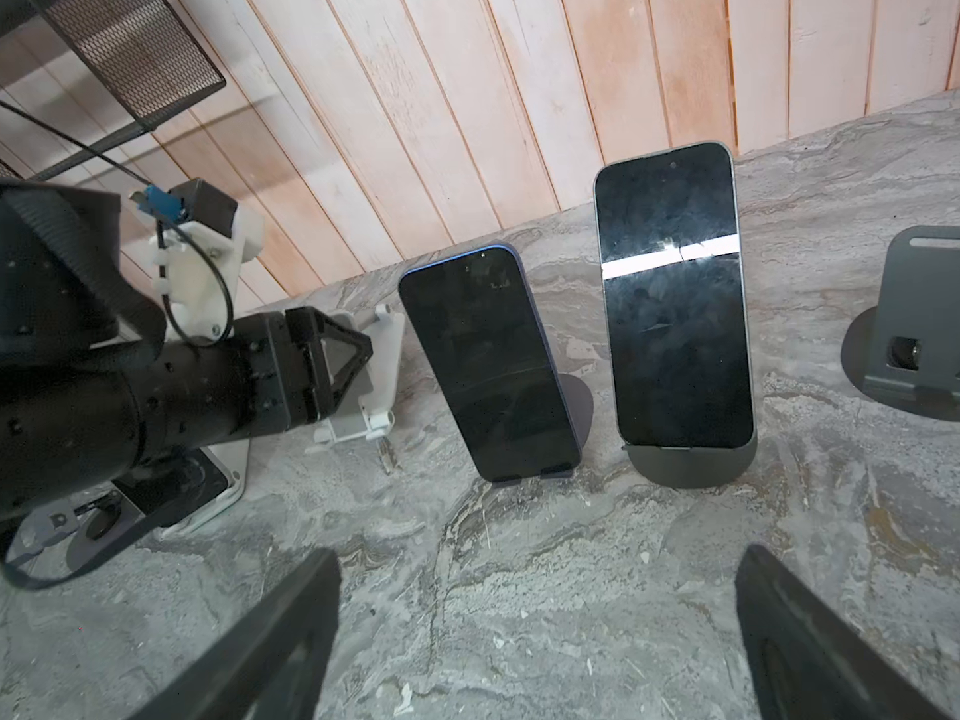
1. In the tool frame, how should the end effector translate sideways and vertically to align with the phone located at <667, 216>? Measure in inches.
right by 2.8 and up by 1.1
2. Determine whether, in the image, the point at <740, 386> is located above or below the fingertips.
above
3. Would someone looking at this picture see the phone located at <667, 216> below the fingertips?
no
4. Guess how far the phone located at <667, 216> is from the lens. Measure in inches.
9.1
